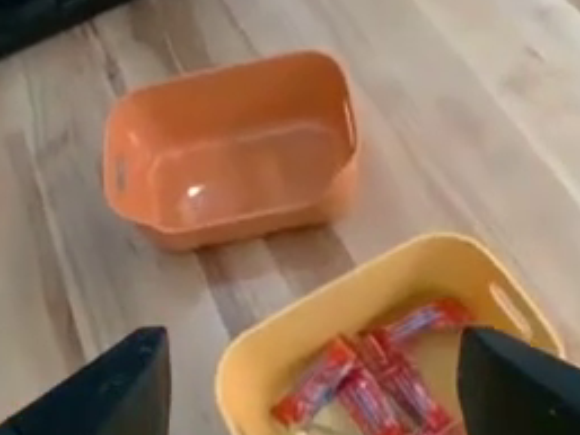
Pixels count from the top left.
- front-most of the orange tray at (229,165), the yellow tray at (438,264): The yellow tray.
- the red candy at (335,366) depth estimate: 15.8 in.
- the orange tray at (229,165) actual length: 6.6 in.
